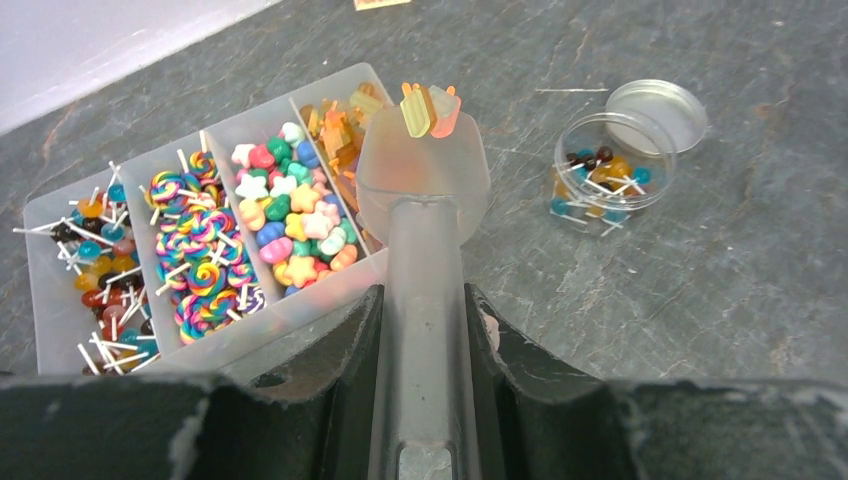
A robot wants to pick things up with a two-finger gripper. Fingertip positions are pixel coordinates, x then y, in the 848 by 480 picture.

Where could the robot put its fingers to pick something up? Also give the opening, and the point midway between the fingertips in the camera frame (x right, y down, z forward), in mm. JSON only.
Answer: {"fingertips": [[543, 169], [650, 209]], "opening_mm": 90, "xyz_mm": [136, -44, 355]}

